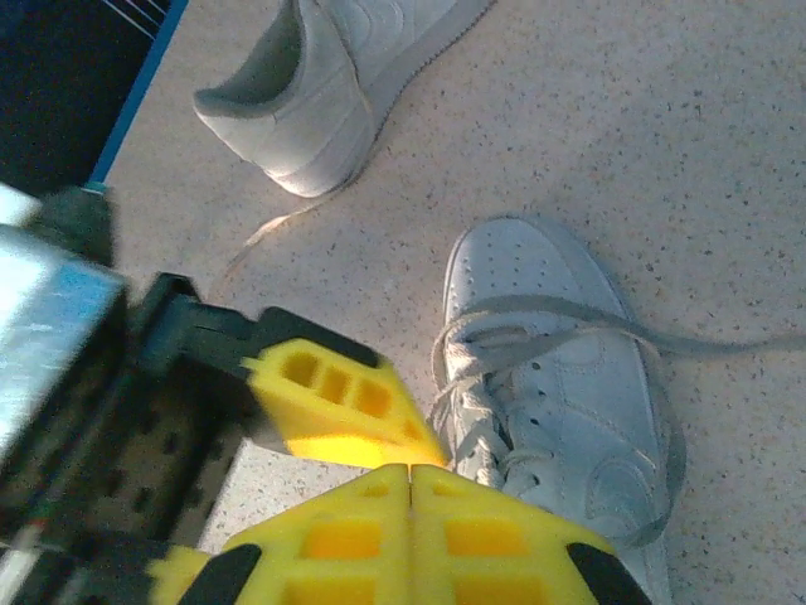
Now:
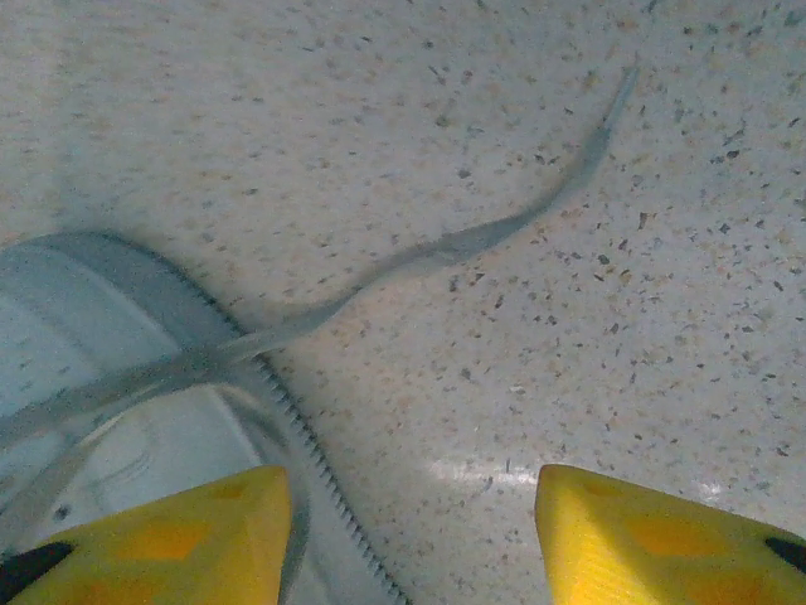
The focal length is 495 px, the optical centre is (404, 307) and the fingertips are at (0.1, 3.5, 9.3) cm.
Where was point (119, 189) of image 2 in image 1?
[595, 216]
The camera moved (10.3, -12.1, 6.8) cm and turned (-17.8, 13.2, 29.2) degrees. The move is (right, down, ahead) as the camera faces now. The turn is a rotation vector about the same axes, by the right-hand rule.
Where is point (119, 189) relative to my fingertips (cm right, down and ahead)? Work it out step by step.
Match in image 1: (595, 216)
Lens distortion: small
Corrected for the turn = (595, 216) rotated by (17.8, -13.2, -29.2) degrees = (380, -7)
Shift in x = 380 - 119 = 261 px
Pixels from centre = 380 - 404 = -24 px
Depth = (focal length * move right - pixels from centre * move ahead) / shift = (495 * 10.3 - (-24) * 6.8) / 261 = (5098.5 - (-163.2)) / 261 = 5261.7 / 261 = 20.2 cm
Right of the camera ~ -11.8 cm
Down from the camera ~ -4.9 cm
Offset = (right, down, depth) - fingertips = (-11.8, -4.9, 20.2) - (0.1, 3.5, 9.3) = (-11.9, -8.4, 10.9) cm
Between the fingers? no
